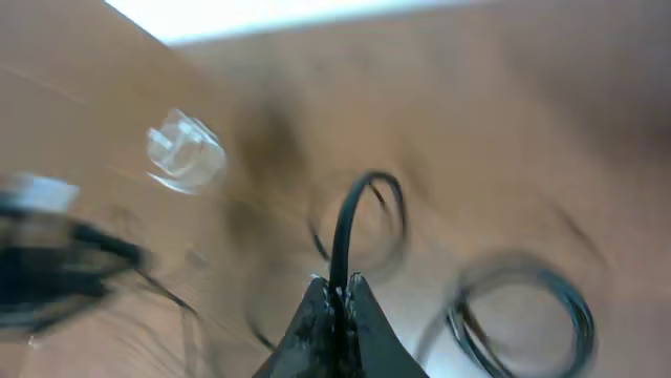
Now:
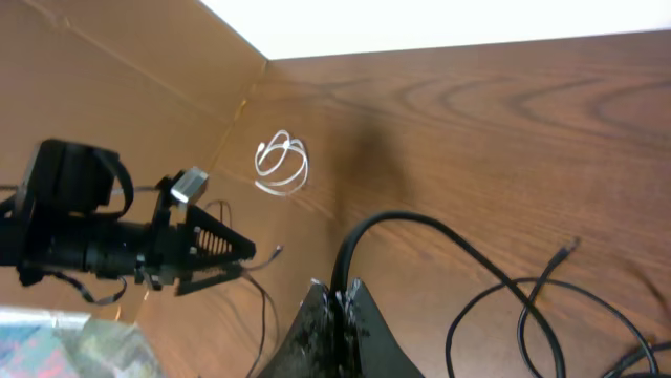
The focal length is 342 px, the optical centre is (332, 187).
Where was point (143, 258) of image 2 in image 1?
moved
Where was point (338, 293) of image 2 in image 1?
on the gripper
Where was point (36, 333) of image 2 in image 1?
out of view
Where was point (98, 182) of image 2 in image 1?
moved
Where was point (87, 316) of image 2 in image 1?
out of view
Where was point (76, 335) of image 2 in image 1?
out of view
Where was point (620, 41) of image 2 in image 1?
out of view
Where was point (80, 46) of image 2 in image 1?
out of view
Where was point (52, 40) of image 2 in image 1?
out of view
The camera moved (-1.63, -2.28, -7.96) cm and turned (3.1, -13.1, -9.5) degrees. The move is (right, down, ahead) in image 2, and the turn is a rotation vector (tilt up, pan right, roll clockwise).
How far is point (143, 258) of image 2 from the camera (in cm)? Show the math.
Match in image 1: it moved, so can't triangulate
Depth by eye ≈ 31.9 cm
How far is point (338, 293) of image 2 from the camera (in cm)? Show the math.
Match in image 1: it moves with the camera, so can't triangulate
Depth by eye ≈ 8.2 cm
